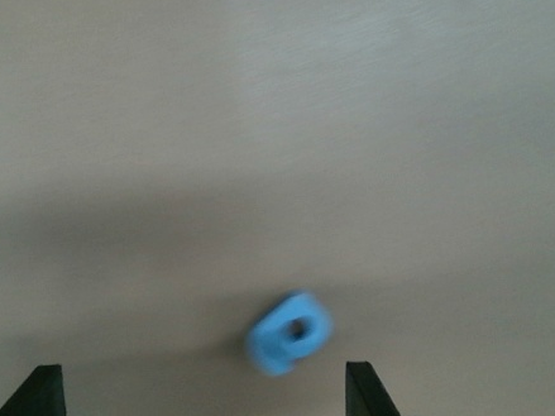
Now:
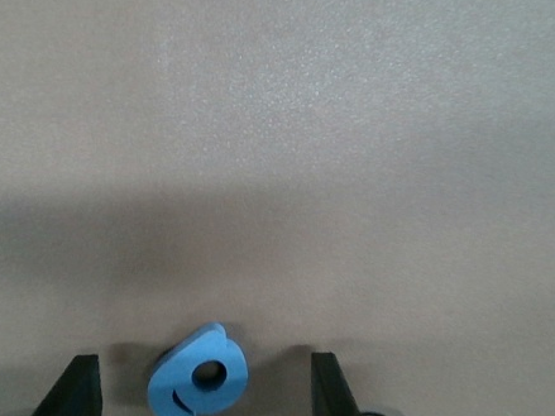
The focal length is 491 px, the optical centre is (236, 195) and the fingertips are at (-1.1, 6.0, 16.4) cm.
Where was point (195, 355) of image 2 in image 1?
[284, 315]
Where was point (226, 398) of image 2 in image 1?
[318, 342]
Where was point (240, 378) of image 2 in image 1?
[328, 326]
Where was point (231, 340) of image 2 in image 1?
[318, 299]
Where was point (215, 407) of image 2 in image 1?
[308, 350]
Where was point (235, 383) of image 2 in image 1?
[324, 330]
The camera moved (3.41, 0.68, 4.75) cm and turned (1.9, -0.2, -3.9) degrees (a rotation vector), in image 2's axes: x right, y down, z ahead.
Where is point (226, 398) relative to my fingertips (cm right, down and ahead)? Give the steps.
Match in image 1: (318, 342)
Lens distortion: small
Without the rotation = (318, 342) rotated by (-1.9, 0.2, 3.9) degrees = (310, 365)
Parallax in x = 310 − 226 = 84 px
Pixels from centre = 310 − 236 = 74 px
Depth = (focal length × move right − pixels from centre × move ahead) / parallax = (491 × 3.41 − 74 × 4.75) / 84 = (1674.31 − 351.5) / 84 = 1322.81 / 84 = 15.7 cm
Right of the camera = (x − centre x) × depth / focal length = (226 − 236) × 15.7 / 491 = -0.3 cm
Down from the camera = (y − centre y) × depth / focal length = (398 − 195) × 15.7 / 491 = 6.5 cm
Offset = (right, down, depth) − fingertips = (-0.3, 6.5, 15.7) − (-1.1, 6.0, 16.4) = (0.8, 0.5, -0.7) cm
Between the fingers? yes
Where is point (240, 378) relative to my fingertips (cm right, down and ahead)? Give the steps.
Match in image 1: (328, 326)
Lens distortion: small
Without the rotation = (328, 326) rotated by (-1.9, 0.2, 3.9) degrees = (321, 350)
Parallax in x = 321 − 240 = 81 px
Pixels from centre = 321 − 236 = 85 px
Depth = (focal length × move right − pixels from centre × move ahead) / parallax = (491 × 3.41 − 85 × 4.75) / 81 = (1674.31 − 403.75) / 81 = 1270.56 / 81 = 15.7 cm
Right of the camera = (x − centre x) × depth / focal length = (240 − 236) × 15.7 / 491 = 0.1 cm
Down from the camera = (y − centre y) × depth / focal length = (378 − 195) × 15.7 / 491 = 5.9 cm
Offset = (right, down, depth) − fingertips = (0.1, 5.9, 15.7) − (-1.1, 6.0, 16.4) = (1.2, -0.1, -0.7) cm
Between the fingers? yes
